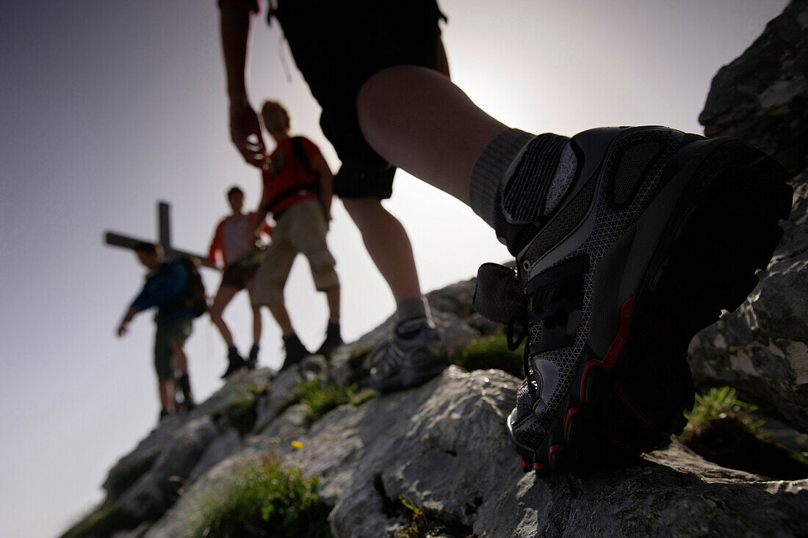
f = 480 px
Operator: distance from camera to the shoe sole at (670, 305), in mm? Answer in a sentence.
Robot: In camera coordinates, the shoe sole at (670, 305) has a depth of 329 millimeters.
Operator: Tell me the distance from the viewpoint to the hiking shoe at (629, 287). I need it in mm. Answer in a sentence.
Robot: Measured from the camera, the hiking shoe at (629, 287) is 341 millimeters away.
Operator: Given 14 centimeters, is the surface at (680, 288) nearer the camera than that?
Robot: No.
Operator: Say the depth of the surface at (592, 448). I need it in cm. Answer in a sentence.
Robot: The camera sees the surface at (592, 448) at a depth of 34.4 centimeters.
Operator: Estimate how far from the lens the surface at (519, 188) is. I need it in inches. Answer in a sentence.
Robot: Relative to the camera, the surface at (519, 188) sits at a depth of 16.2 inches.
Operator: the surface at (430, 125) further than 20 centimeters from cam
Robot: Yes.
